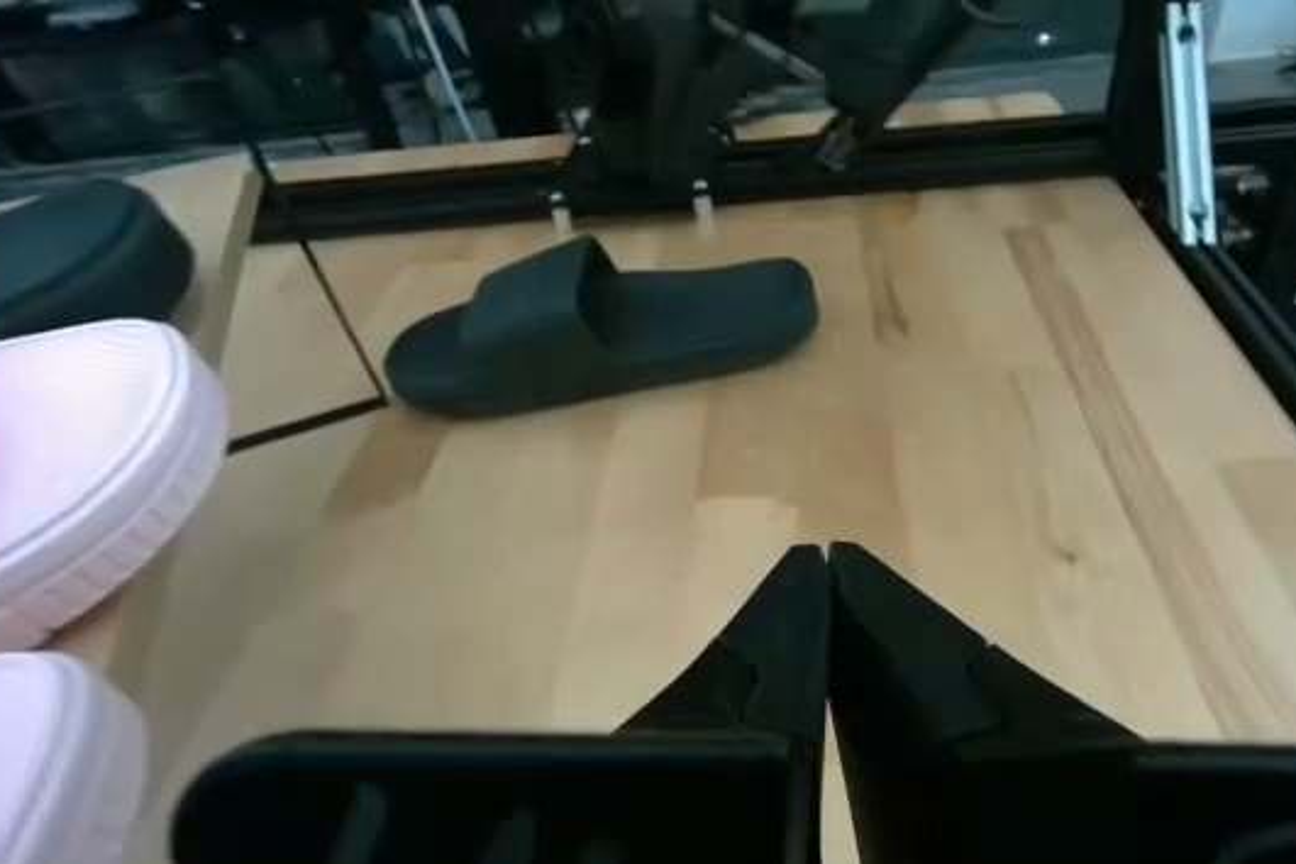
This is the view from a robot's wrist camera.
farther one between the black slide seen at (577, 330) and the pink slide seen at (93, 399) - the black slide
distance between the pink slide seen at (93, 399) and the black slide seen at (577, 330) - 24.3 cm
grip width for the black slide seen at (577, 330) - 8.7 cm
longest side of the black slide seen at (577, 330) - 23.6 cm
